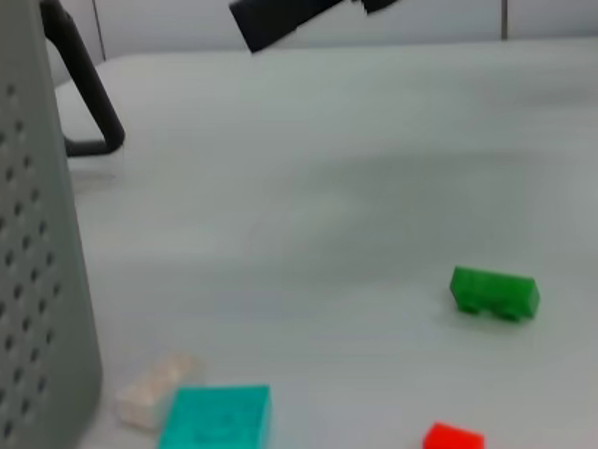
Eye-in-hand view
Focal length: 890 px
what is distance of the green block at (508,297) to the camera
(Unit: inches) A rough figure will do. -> 13 in
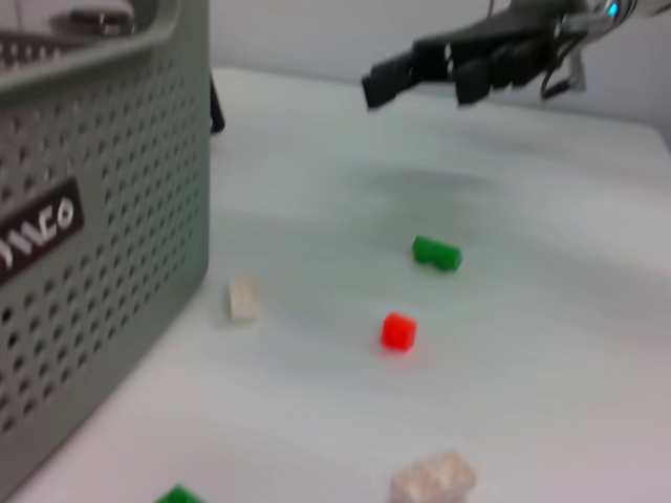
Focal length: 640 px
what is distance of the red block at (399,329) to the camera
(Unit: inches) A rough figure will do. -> 13 in
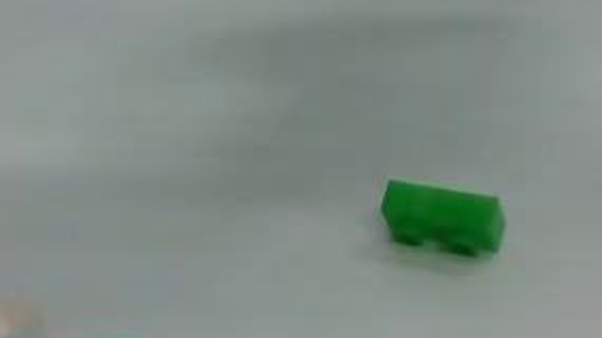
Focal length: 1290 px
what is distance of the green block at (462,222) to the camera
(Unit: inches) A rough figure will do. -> 14 in
